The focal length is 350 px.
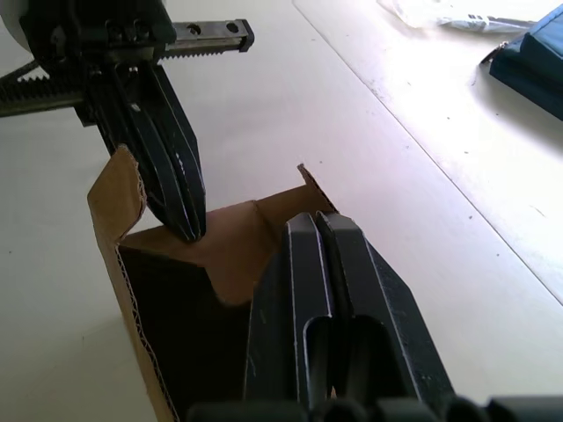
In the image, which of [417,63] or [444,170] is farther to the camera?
[417,63]

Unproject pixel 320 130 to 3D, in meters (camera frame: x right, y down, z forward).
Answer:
(0.032, -0.065, 0.281)

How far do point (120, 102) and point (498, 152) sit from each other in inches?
12.29

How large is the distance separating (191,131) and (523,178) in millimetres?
283

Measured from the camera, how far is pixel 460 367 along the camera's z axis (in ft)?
0.595

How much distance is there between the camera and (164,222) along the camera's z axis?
0.132m

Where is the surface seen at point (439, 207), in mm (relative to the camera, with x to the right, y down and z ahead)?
(117, -2, 254)

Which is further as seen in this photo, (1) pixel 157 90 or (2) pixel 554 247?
(2) pixel 554 247

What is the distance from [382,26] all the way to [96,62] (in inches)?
14.68

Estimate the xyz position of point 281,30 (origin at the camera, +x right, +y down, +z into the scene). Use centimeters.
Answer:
(0.1, -19.2, 36.6)

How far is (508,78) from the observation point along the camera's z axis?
37.5cm

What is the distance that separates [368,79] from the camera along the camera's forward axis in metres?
0.339

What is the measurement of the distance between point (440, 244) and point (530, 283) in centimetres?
6.1

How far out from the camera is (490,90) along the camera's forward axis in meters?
0.367

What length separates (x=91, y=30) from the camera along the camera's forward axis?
0.128m

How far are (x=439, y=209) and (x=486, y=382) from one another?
118 mm

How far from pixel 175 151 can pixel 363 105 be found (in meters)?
0.223

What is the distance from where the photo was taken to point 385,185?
0.844 feet

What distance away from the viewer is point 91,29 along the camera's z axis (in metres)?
0.128

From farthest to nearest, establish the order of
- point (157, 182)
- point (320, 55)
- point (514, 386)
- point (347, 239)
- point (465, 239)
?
point (320, 55) → point (465, 239) → point (514, 386) → point (157, 182) → point (347, 239)

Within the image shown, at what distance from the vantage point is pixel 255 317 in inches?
2.39

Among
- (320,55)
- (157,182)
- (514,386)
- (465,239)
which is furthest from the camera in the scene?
(320,55)

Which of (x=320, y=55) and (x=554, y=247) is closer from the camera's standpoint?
(x=554, y=247)
